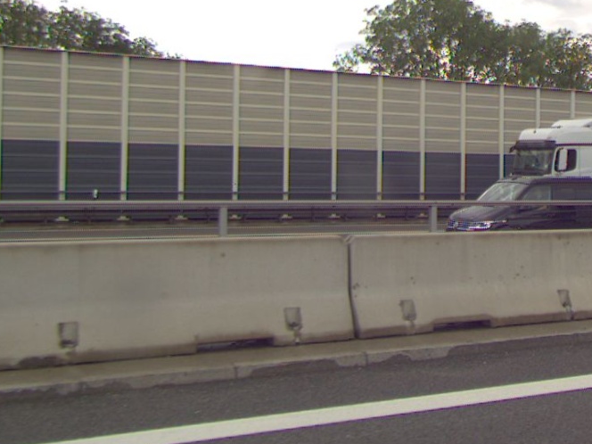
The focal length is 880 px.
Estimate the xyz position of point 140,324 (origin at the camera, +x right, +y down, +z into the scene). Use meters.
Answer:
(-1.09, 0.71, 6.79)

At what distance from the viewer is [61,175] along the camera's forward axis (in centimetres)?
3236

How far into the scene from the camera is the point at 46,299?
22.0 ft

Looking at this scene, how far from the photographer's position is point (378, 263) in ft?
24.7

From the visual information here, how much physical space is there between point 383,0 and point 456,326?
170 feet

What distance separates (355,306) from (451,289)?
944 mm

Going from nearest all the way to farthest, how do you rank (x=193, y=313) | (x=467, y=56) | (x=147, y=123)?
(x=193, y=313)
(x=147, y=123)
(x=467, y=56)

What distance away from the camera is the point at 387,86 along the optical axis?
36.4 m

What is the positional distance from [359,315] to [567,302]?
218 cm

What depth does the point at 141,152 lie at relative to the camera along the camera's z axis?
33.3 metres

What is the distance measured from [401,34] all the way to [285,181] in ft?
57.5

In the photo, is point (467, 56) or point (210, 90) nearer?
point (210, 90)

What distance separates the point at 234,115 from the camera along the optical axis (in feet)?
112

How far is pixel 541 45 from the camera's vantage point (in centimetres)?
5052

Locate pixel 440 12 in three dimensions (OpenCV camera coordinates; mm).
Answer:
(8008, -11175, 47815)

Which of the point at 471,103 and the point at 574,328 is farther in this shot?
the point at 471,103

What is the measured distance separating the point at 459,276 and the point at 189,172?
26.7m

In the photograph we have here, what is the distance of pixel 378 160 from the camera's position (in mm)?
36378

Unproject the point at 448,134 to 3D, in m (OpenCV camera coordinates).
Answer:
(6.62, -3.65, 37.55)

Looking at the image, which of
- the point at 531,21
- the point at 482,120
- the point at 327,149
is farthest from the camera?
the point at 531,21

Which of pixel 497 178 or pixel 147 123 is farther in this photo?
pixel 497 178

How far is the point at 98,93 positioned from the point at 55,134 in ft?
6.44

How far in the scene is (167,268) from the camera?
274 inches
